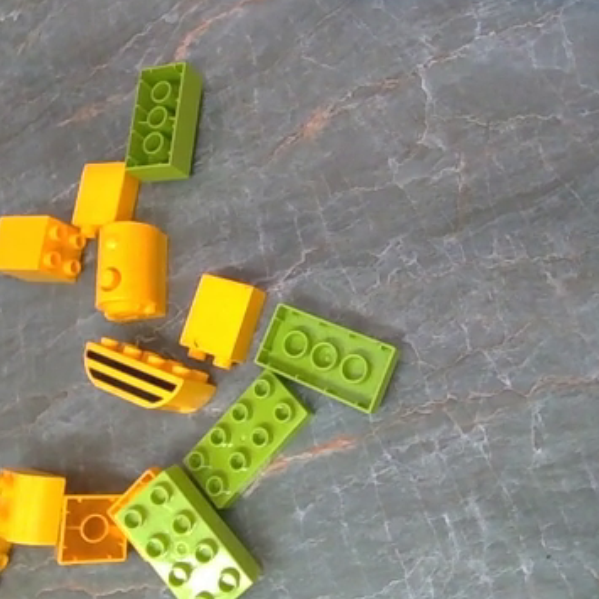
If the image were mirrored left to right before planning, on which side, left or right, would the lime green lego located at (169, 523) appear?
right
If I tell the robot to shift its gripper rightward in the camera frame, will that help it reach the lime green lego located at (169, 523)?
no
